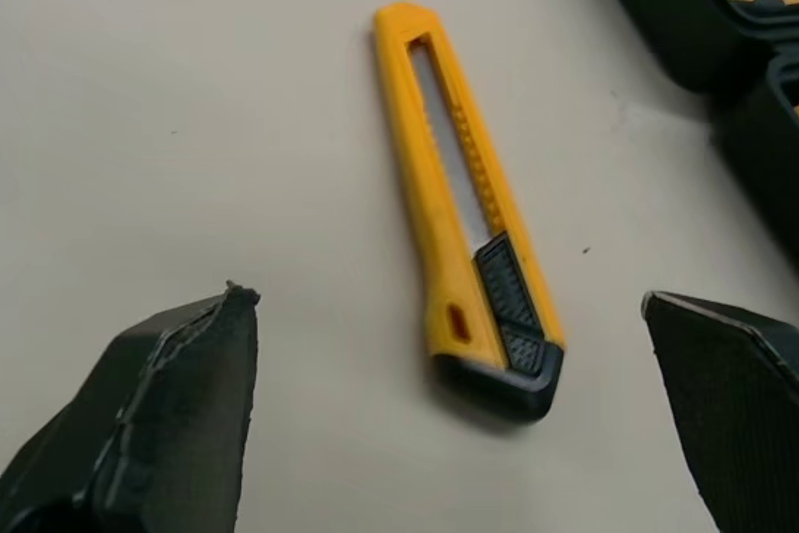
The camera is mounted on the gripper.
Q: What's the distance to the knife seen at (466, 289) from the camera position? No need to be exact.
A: 0.14 m
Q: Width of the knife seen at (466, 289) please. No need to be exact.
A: 0.03 m
